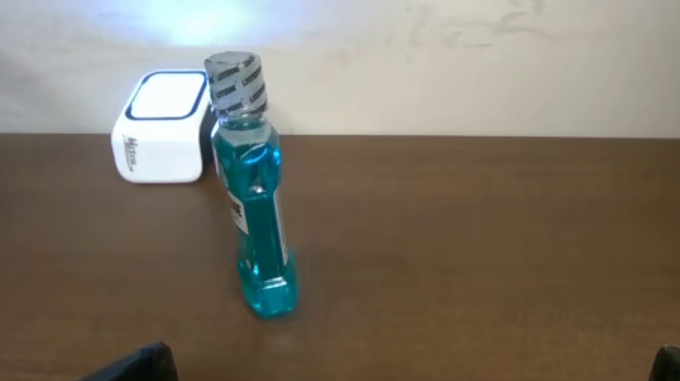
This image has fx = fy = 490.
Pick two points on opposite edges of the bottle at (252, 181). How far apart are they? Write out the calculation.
Physical size ≈ 17.7 cm
Edges: (229, 53), (277, 315)
Size in the image = sqrt((277 - 229)^2 + (315 - 53)^2) = 266 px
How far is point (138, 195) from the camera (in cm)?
49.1
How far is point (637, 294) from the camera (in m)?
0.363
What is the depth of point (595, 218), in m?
0.456
